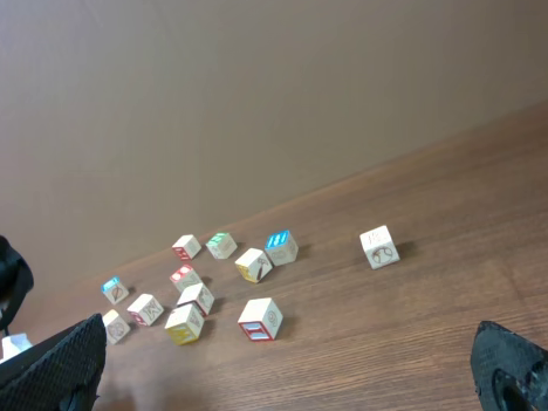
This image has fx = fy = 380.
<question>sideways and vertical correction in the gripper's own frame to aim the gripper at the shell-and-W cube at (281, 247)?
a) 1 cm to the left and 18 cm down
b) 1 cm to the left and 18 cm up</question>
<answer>a</answer>
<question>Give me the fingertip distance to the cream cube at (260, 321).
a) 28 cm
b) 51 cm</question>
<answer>a</answer>
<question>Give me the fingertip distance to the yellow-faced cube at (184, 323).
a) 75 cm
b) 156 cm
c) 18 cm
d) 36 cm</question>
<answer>d</answer>
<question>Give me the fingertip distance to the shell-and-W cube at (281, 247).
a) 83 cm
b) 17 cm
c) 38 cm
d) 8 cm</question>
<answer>c</answer>
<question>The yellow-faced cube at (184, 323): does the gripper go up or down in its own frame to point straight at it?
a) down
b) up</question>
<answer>a</answer>
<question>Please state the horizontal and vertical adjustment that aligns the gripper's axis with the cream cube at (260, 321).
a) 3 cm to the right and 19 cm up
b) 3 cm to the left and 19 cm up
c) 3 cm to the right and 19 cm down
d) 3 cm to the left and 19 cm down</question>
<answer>d</answer>
